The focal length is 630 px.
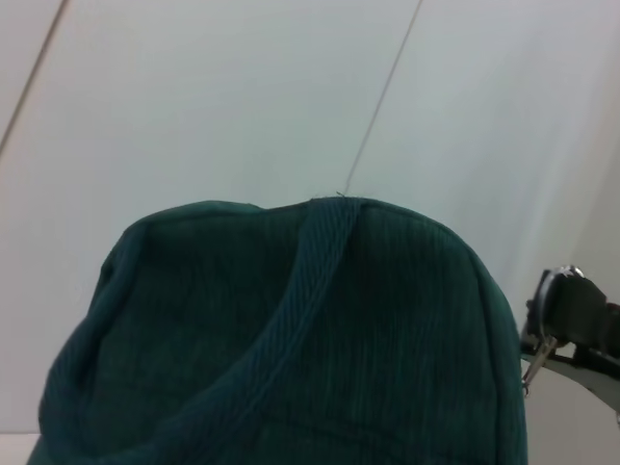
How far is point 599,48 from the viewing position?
108.6 cm

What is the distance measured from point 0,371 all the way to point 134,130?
7.47 inches

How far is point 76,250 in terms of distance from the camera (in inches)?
17.61

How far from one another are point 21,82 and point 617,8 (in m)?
1.035

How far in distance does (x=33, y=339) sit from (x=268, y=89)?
26.9 cm

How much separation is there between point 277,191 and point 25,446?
29.0 centimetres

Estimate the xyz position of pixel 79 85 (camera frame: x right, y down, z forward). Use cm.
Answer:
(-14.9, -9.5, 41.1)

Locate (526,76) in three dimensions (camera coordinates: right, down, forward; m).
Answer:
(0.306, -0.221, 0.907)

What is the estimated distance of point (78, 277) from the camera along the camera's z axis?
455 millimetres

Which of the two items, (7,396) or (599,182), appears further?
(599,182)

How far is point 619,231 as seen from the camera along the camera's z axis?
1.352 metres

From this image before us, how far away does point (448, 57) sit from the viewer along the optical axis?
738 millimetres

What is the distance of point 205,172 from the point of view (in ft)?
1.684

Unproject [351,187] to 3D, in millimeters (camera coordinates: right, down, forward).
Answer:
(44, -48, 672)

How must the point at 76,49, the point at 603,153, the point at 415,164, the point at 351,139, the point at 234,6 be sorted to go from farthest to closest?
the point at 603,153 → the point at 415,164 → the point at 351,139 → the point at 234,6 → the point at 76,49

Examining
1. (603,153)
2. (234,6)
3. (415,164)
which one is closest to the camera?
(234,6)

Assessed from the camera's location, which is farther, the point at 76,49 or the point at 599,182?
the point at 599,182

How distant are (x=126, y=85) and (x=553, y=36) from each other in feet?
2.340

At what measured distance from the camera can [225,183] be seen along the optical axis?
0.533 metres

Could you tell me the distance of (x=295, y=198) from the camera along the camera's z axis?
610 millimetres

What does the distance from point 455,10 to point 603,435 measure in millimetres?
966

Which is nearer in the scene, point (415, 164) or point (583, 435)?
point (415, 164)

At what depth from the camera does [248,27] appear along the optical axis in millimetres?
502
